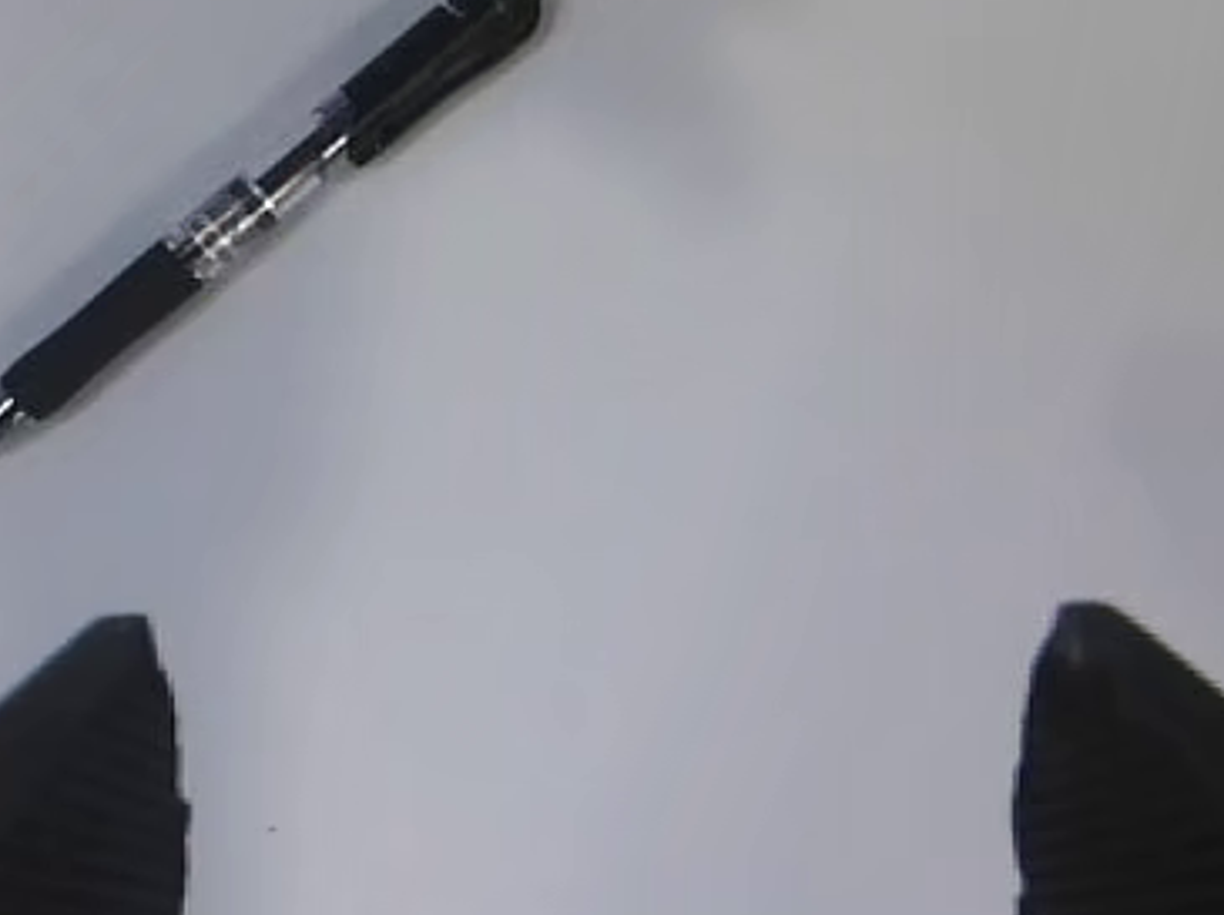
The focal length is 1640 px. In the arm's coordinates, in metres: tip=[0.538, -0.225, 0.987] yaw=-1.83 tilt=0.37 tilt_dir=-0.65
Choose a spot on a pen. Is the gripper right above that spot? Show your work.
Pen: at (253, 196)
Where the gripper would land: (424, 355)
Error right in the image ≈ -0.032 m
Error up in the image ≈ 0.031 m
Image right, in the arm's axes = (cos(yaw), sin(yaw)) = (cos(-1.83), sin(-1.83)) = (-0.256, -0.967)
Image up, in the arm's axes = (-sin(yaw), cos(yaw)) = (0.967, -0.256)
Move = error right × image right + error up × image up = -0.032 × (-0.256, -0.967) + 0.031 × (0.967, -0.256) = (0.038, 0.023) m
Target = tip + move = (0.538, -0.225) + (0.038, 0.023) = (0.576, -0.202) m
Length of the move = √(0.038² + 0.023²) = 0.044 m
Lined up (within 0.02 m)? 0.044 ≥ 0.02, so no
